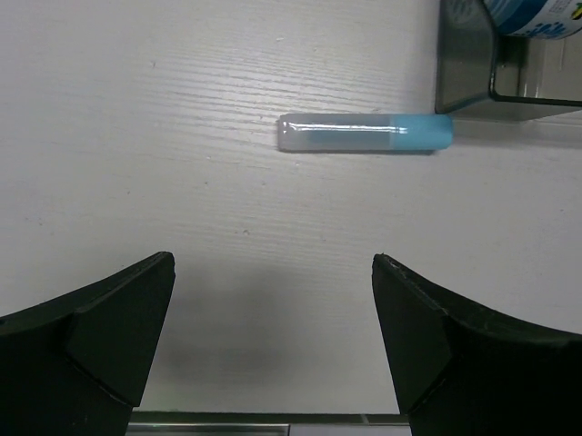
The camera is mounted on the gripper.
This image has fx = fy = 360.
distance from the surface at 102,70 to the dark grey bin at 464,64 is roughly 227 millimetres
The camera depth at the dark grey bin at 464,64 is 220 millimetres.
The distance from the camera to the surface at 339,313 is 261 millimetres.
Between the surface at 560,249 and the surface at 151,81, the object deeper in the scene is the surface at 560,249.
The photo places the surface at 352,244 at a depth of 257 millimetres.
